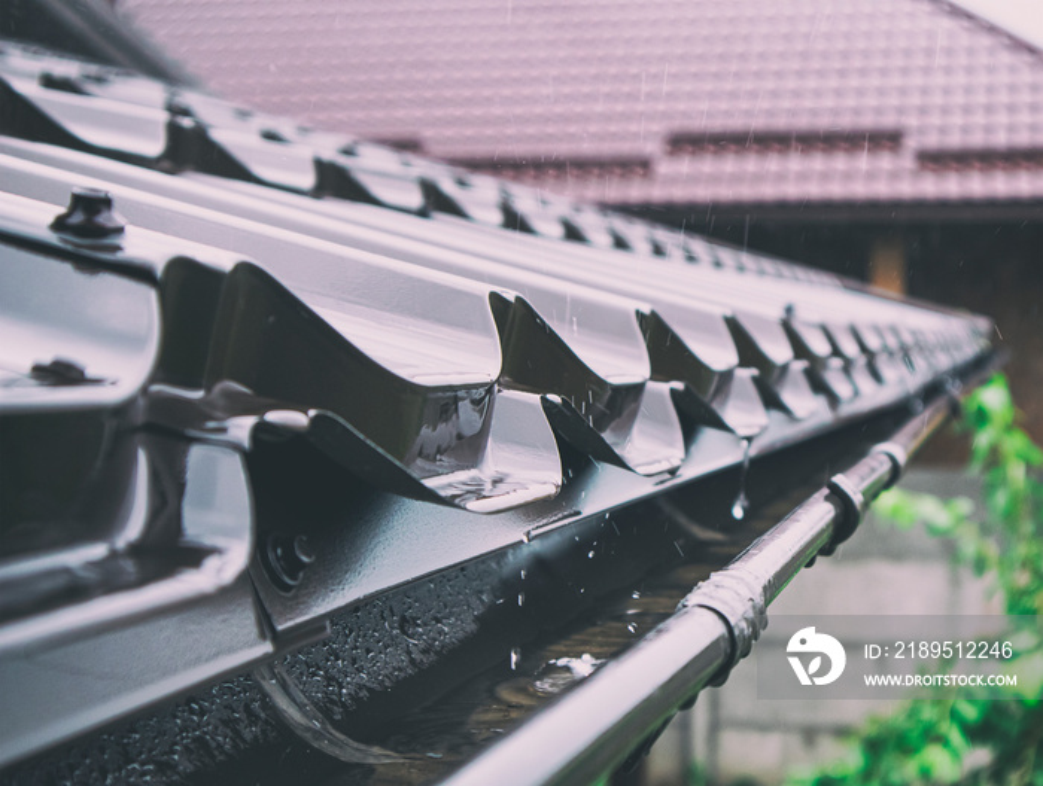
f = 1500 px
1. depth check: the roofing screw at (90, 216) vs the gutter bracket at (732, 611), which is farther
The gutter bracket lies farther out.
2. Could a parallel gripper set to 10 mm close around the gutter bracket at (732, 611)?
nope
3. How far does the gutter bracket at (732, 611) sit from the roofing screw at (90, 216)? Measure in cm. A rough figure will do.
Roughly 20 cm.
